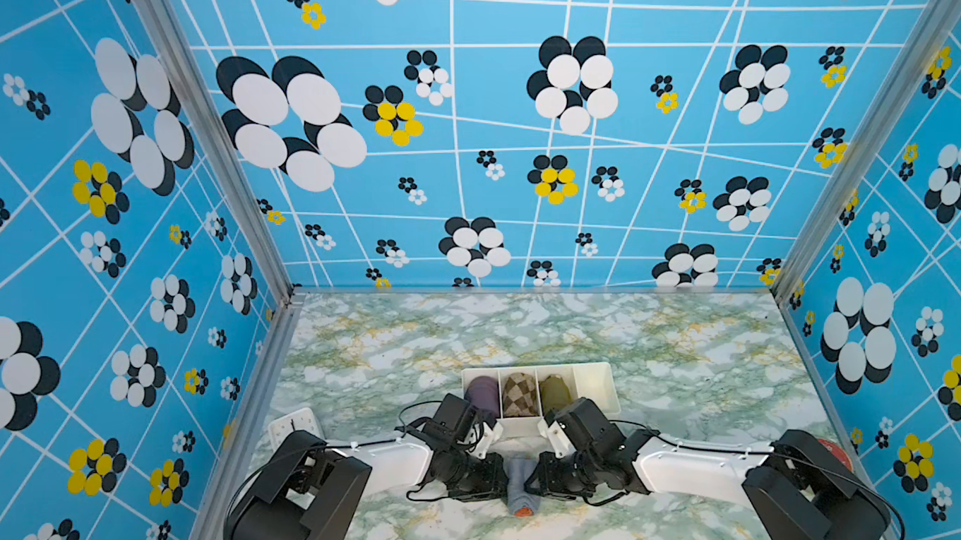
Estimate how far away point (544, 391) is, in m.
0.994
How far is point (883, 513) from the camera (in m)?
0.491
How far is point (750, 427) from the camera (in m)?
0.998
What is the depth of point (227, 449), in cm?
102.7
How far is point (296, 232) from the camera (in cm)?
114.5
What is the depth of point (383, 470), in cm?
58.7
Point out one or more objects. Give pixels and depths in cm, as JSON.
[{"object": "grey blue striped sock", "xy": [522, 504], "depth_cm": 86.0}, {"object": "purple rolled sock", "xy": [482, 391], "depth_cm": 99.7}, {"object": "olive green rolled sock", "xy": [554, 391], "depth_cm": 99.0}, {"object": "brown argyle rolled sock", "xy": [520, 390], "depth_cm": 98.2}, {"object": "white divided storage box", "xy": [521, 397], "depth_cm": 97.5}]
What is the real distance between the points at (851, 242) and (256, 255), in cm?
123.2
